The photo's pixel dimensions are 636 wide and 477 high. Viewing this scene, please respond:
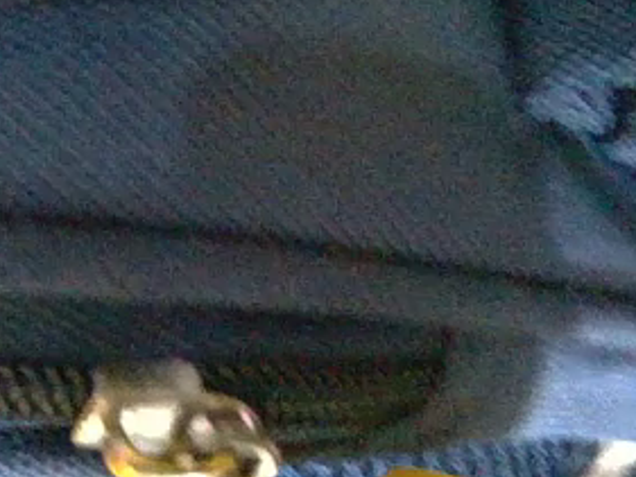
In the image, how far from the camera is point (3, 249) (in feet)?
0.24

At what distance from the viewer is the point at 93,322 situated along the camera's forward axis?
3.08 inches

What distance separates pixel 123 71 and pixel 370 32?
0.03 meters

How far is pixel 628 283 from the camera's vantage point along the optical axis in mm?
101

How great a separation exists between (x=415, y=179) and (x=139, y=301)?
0.03 m

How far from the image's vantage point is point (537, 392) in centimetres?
9.7

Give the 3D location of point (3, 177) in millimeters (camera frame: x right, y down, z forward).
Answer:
(-27, -5, 72)

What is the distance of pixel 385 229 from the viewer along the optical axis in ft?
0.29

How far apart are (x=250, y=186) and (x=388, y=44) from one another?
2.1cm

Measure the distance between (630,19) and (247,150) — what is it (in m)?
0.04

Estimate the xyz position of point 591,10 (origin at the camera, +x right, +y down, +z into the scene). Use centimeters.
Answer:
(2.5, -2.1, 8.4)

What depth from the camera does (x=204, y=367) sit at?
3.28 inches

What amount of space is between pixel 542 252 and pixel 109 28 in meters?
0.05

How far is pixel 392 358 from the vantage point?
0.304 ft

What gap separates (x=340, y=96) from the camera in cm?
8.7

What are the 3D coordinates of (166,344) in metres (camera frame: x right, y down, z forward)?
(-0.014, 0.010, 0.082)

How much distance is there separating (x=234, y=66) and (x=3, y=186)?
0.078 feet

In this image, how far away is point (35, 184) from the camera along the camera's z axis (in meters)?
0.07
